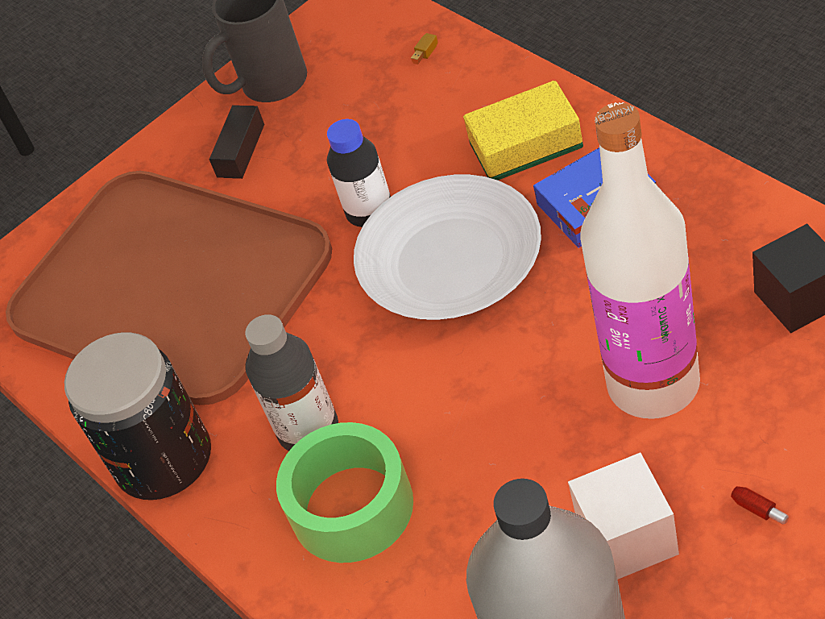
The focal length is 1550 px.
From where the picture was taken, the jar at pixel x=137, y=416 is about 4.0 feet away.
The distance between the lens and the cube at pixel x=792, y=277 is 4.1 feet.
The camera sees pixel x=163, y=418 at a depth of 4.0 feet.
